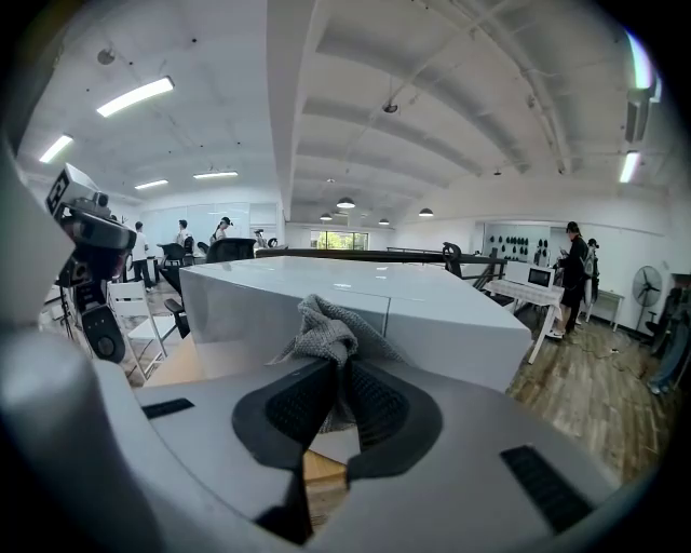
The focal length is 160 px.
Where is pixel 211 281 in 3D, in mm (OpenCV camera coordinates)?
(-163, 7, 168)

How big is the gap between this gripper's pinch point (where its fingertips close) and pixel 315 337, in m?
0.018

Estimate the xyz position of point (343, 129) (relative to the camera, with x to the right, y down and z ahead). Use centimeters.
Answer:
(-2.1, -331.6, 297.4)

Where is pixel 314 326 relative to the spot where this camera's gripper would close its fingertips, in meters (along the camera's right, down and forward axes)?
(-0.014, -0.018, 0.003)

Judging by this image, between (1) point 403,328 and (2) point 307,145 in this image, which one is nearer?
(1) point 403,328

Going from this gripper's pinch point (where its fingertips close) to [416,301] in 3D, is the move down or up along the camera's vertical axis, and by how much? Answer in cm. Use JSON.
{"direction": "up", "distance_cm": 3.1}

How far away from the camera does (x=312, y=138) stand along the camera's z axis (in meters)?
3.259

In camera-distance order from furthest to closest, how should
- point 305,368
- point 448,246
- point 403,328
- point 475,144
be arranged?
1. point 475,144
2. point 448,246
3. point 403,328
4. point 305,368

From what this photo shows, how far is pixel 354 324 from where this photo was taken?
4.37 inches

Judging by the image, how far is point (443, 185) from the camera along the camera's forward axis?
499.4 centimetres

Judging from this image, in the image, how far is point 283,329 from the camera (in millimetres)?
140

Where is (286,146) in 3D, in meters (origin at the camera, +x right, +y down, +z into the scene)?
(-0.666, -1.484, 1.534)

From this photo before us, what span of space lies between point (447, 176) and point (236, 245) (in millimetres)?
6221

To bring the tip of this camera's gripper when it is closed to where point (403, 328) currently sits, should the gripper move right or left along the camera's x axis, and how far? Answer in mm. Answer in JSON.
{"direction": "right", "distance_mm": 46}

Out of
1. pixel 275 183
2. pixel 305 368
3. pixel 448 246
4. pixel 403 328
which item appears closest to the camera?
pixel 305 368

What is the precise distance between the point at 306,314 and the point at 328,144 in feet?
15.618

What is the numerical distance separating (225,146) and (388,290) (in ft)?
17.976

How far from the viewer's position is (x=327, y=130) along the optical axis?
300.2cm

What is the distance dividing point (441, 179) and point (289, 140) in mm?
5391

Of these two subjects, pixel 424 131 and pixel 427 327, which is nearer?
pixel 427 327

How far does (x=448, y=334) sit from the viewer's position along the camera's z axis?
0.303 feet

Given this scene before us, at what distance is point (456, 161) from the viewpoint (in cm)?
345.7

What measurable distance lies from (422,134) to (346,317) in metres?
4.644

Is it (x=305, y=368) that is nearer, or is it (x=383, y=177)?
(x=305, y=368)

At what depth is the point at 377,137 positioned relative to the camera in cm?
321.2

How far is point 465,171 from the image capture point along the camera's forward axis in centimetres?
384.7

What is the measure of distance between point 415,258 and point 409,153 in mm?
4171
